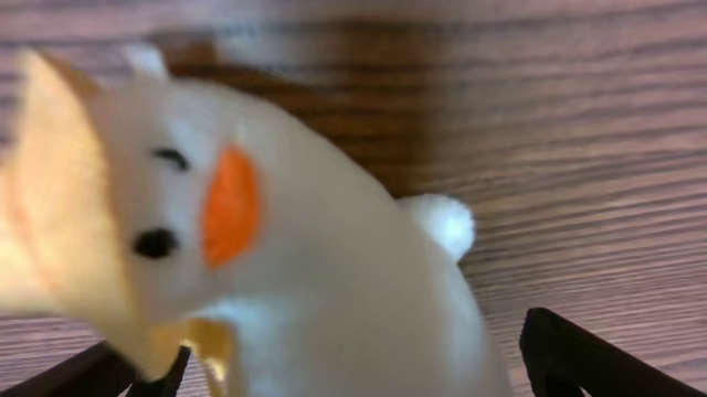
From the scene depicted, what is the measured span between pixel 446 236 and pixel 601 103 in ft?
0.179

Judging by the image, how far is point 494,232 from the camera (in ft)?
0.370

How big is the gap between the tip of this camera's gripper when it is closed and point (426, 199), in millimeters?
42

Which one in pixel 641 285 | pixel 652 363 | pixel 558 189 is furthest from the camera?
pixel 652 363

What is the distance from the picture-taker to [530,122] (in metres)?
0.097

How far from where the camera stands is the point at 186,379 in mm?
140

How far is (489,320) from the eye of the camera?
0.431 ft

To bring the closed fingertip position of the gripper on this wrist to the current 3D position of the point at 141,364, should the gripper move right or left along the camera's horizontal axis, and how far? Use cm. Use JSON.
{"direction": "left", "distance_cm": 4.4}

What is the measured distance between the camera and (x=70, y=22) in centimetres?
8.0

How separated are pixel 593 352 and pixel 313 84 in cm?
8.3

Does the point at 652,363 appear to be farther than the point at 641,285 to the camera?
Yes

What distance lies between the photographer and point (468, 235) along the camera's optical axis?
0.112m

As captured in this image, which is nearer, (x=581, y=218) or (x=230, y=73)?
(x=230, y=73)

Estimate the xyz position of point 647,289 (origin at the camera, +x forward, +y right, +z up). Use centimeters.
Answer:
(12.8, 10.7, -3.3)

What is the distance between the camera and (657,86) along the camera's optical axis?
94mm

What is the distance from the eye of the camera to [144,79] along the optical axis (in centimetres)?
8.7

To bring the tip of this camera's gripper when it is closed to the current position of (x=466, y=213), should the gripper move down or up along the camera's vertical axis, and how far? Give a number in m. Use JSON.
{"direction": "up", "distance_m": 0.030}

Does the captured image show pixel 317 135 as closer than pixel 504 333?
Yes

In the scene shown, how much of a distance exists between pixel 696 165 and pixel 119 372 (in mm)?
158

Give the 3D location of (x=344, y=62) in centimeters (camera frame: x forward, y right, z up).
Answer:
(8.7, -0.2, 3.3)

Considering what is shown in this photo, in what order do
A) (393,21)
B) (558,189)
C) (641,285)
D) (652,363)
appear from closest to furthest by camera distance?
(393,21)
(558,189)
(641,285)
(652,363)

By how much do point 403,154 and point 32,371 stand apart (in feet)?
0.513

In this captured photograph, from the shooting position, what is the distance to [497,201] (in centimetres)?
10.8

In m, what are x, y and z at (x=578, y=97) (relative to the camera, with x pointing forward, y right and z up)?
(0.094, 0.060, 0.026)

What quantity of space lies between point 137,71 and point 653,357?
21.0 cm

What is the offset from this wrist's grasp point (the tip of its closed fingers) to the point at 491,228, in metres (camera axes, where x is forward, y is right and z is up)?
(0.017, 0.044, 0.025)

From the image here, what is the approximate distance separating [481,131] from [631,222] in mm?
63
